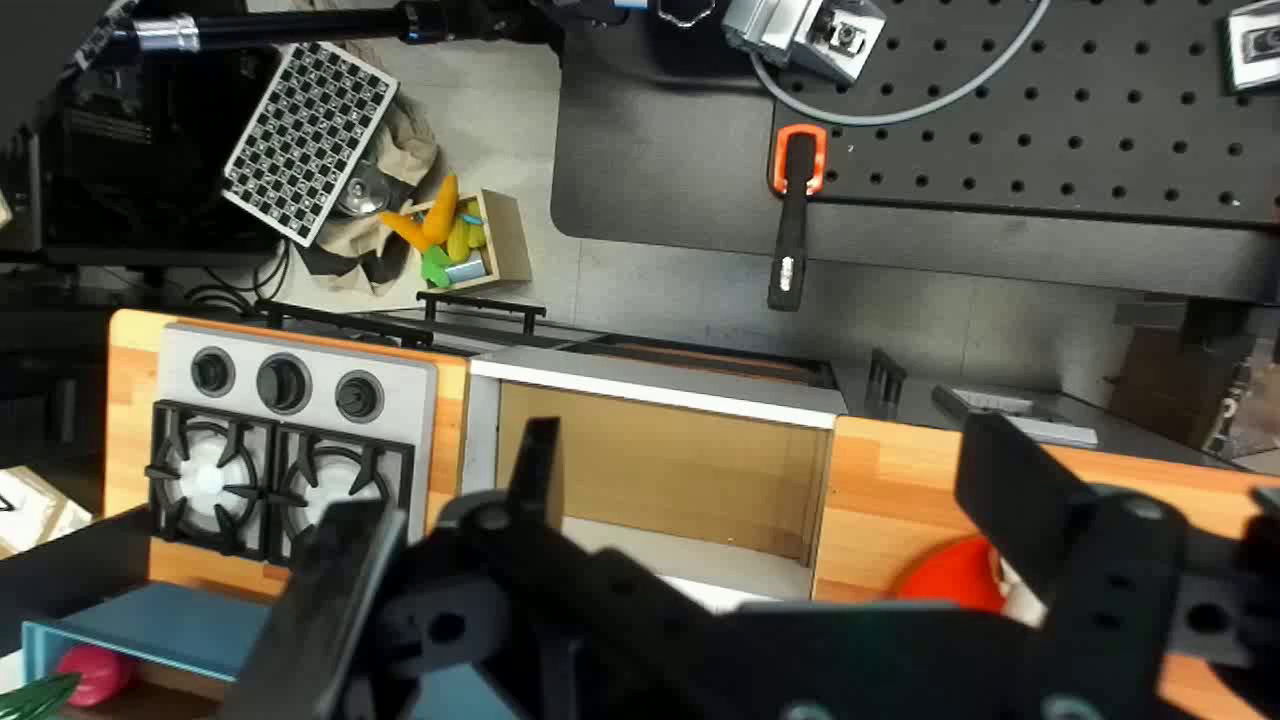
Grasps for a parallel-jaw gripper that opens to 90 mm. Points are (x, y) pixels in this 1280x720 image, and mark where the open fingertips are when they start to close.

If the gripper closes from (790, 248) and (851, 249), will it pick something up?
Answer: No

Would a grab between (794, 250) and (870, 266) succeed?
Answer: No

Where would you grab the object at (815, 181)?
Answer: [[764, 221], [824, 222]]

